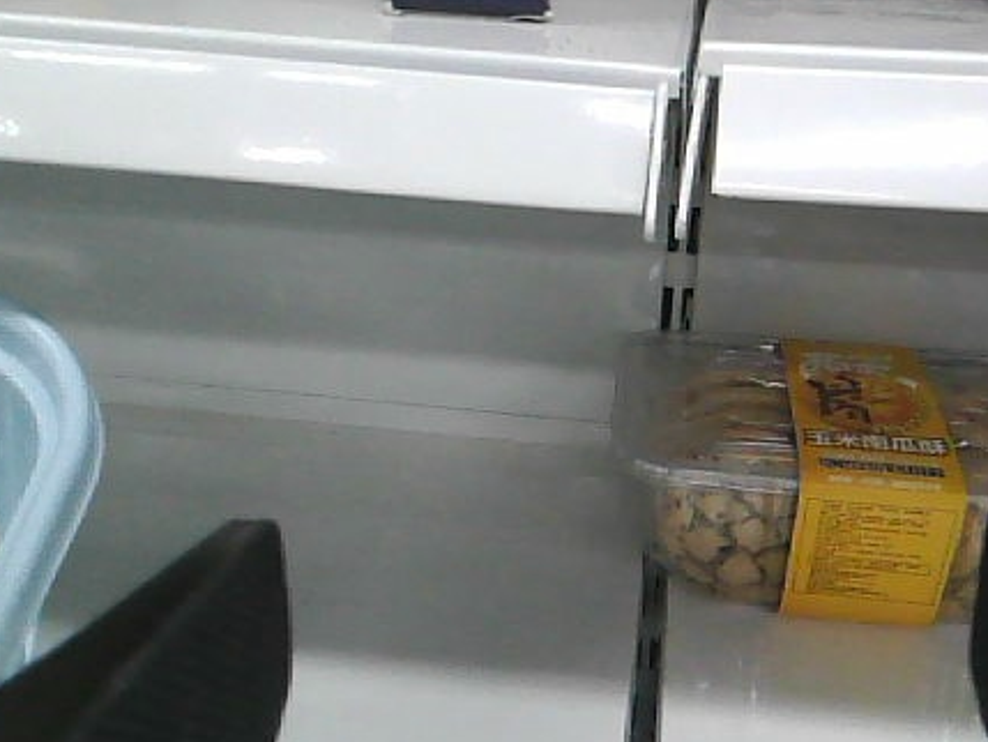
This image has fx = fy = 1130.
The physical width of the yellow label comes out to 2.9 in.
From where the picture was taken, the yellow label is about 19.6 in away.
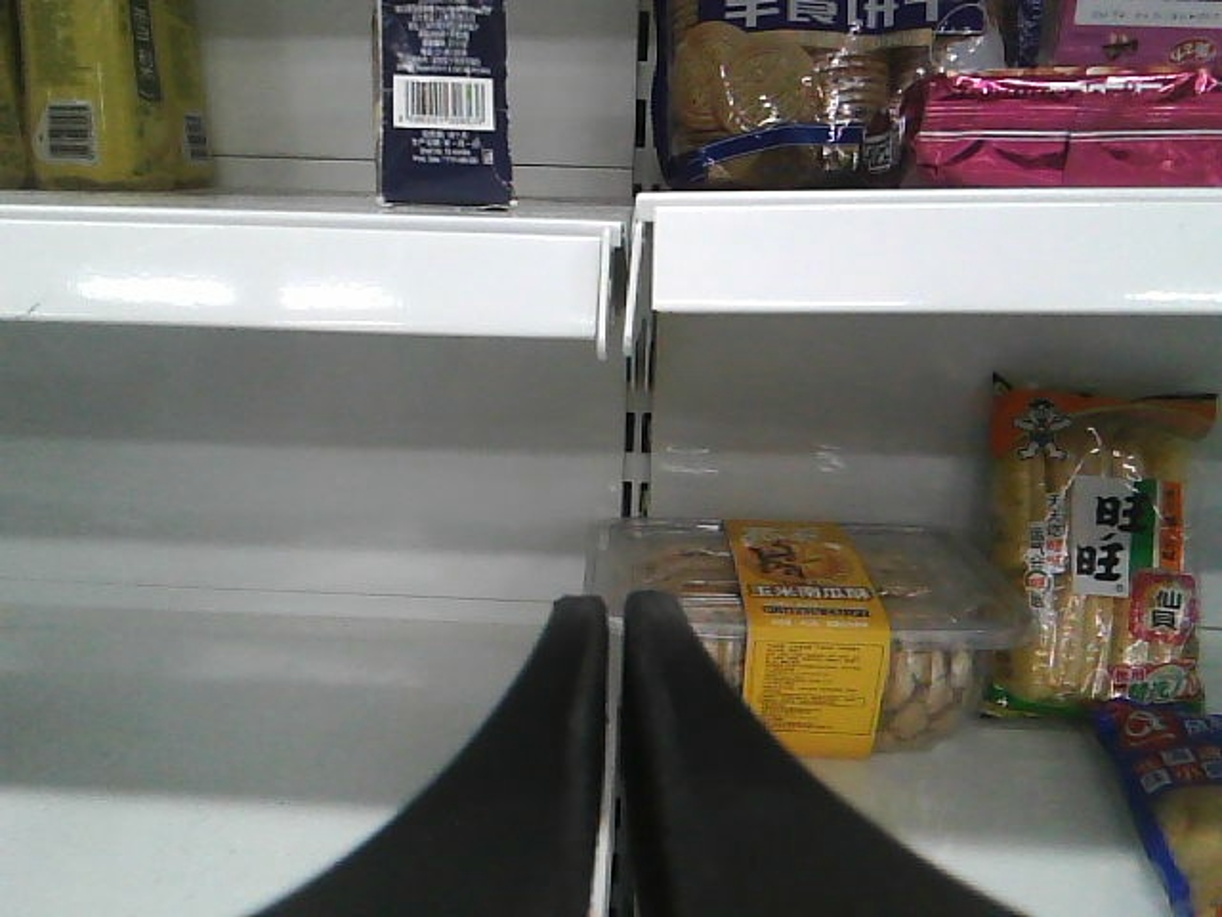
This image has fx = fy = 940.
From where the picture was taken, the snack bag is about 21.8 in away.
